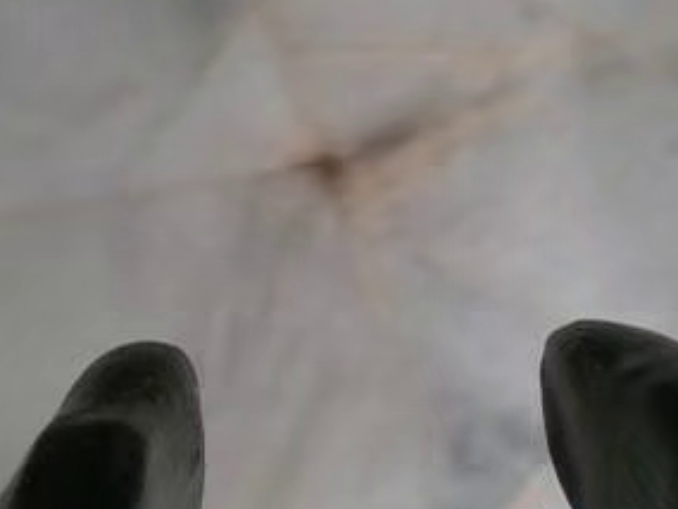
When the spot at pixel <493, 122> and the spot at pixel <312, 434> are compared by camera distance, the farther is the spot at pixel <493, 122>.
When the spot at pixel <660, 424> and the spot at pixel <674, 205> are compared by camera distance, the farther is the spot at pixel <674, 205>.
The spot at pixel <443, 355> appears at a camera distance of 0.718 meters.
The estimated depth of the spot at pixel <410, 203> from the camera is 0.762 meters.
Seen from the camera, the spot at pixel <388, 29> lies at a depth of 0.814 meters.
